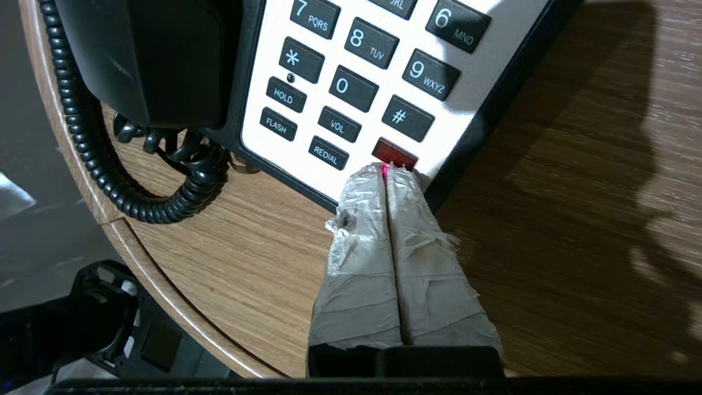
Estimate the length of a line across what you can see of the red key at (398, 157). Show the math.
Physical size ≈ 1.5 cm
Endpoints: (375, 146), (414, 165)
Size in pixels = sqrt((414 - 375)^2 + (165 - 146)^2) = 43 px
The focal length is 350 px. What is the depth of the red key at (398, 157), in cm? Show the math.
Depth = focal length * physical size / size in pixels = 350 * 1.5 / 43 = 12.2 cm
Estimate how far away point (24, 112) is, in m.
0.46
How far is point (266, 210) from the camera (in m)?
0.20
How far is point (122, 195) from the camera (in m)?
0.21
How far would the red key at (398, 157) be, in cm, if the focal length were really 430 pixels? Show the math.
Depth = focal length * physical size / size in pixels = 430 * 1.5 / 43 = 15.0 cm
